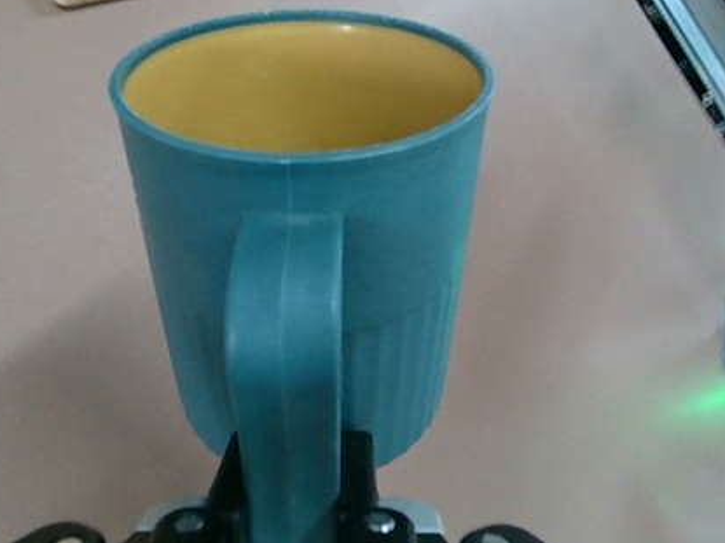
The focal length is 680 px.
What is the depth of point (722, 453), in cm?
70.5
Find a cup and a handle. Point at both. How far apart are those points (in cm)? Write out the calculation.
Cup: at (238, 119), depth: about 17.2 cm
Handle: at (285, 276), depth: about 10.9 cm
Difference across the image: about 3.8 cm
Depth difference = 17.2 - 10.9 = 6.3 cm
Distance = sqrt(difference across the image^2 + depth difference^2) = sqrt(3.8^2 + 6.3^2) = 7.4 cm
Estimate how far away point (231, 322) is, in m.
0.107
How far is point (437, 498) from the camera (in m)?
0.390
